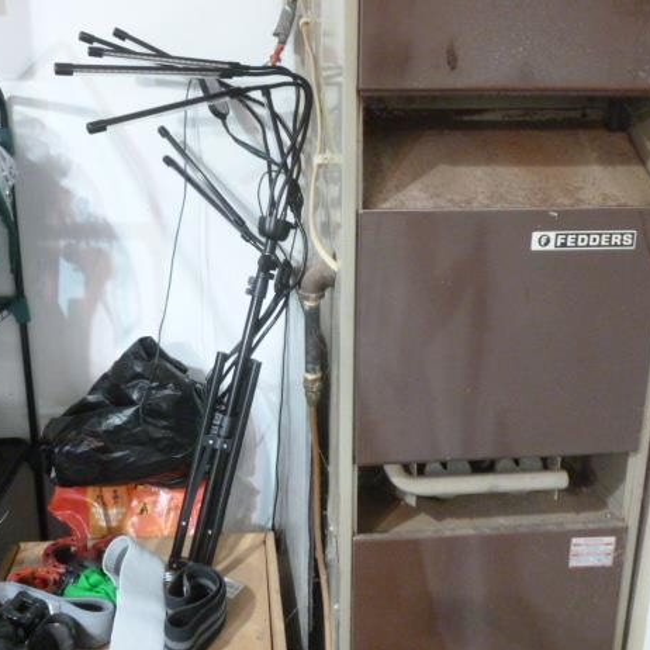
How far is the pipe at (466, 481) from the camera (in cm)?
114.1
